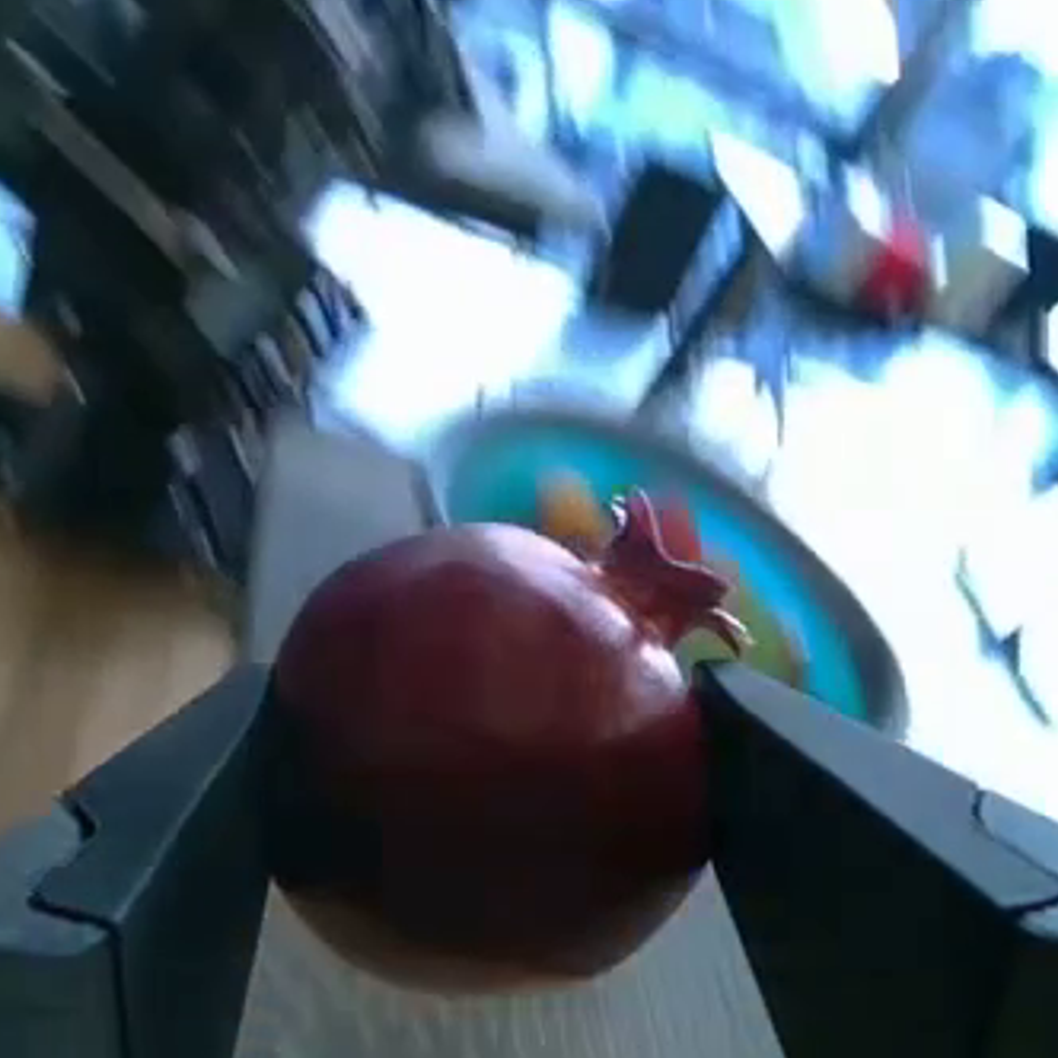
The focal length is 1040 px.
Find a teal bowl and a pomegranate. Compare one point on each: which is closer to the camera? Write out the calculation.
Teal bowl: at (505, 447), depth ≈ 40.0 cm
Pomegranate: at (485, 763), depth ≈ 8.5 cm
Compare the depths: 8.5 < 40.0
Closer to the camera: pomegranate
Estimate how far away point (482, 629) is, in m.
0.09
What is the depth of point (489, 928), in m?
0.09
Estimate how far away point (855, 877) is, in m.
0.07
